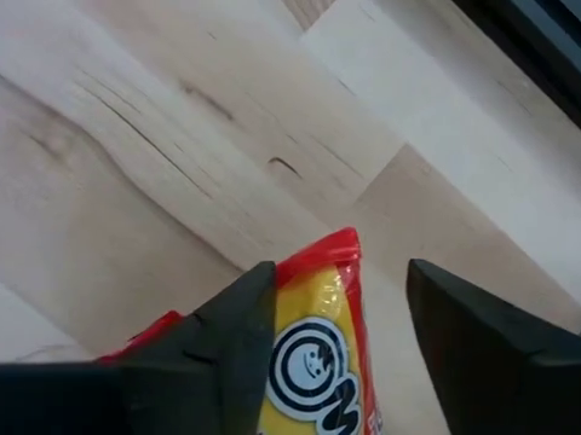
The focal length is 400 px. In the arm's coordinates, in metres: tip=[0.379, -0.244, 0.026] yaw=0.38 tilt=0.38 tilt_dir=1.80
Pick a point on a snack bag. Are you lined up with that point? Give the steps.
Snack bag: at (318, 400)
Where the gripper would land: (350, 283)
Error right in the picture ~ -0.010 m
Error up in the picture ~ -0.026 m
Picture right, in the arm's axes = (cos(yaw), sin(yaw)) = (cos(0.38), sin(0.38)) = (0.929, 0.371)
Picture up, in the arm's axes = (-sin(yaw), cos(yaw)) = (-0.371, 0.929)
Move = error right * picture right + error up * picture up = -0.010 * (0.929, 0.371) + (-0.026) * (-0.371, 0.929) = (0.000, -0.028) m
New position = tip + move = (0.379, -0.244) + (0.000, -0.028) = (0.379, -0.272) m
Distance to move = sqrt(0.000**2 + (-0.028)**2) = 0.028 m
Lined up (within 0.02 m)? 0.028 >= 0.02, so no
